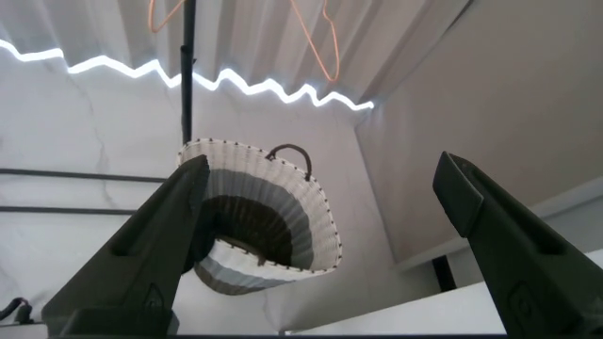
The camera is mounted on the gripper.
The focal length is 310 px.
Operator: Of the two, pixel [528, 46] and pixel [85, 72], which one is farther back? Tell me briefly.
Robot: Pixel [85, 72], it's more distant.
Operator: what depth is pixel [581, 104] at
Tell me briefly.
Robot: 2.8 feet from the camera.
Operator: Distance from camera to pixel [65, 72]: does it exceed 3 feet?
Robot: yes
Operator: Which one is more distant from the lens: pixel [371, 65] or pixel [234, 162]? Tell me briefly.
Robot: Pixel [371, 65] is further away.
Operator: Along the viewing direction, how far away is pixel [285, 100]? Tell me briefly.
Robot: Pixel [285, 100] sits about 5.5 feet away.
